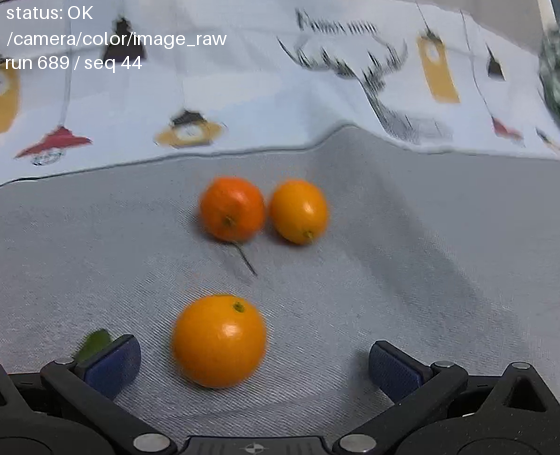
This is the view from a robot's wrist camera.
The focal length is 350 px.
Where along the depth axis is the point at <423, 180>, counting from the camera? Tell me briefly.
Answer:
26.3 cm.
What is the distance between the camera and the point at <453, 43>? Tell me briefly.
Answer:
47.9 cm.
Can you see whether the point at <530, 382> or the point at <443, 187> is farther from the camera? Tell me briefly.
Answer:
Probably the point at <443, 187>.
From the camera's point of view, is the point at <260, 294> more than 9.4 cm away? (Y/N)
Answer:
Y
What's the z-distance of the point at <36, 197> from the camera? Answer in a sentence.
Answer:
It's about 22.0 cm away.
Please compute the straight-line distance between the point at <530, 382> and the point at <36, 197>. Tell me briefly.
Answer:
Just about 30.1 cm.
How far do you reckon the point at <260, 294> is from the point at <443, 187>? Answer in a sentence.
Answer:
The distance is about 18.6 cm.
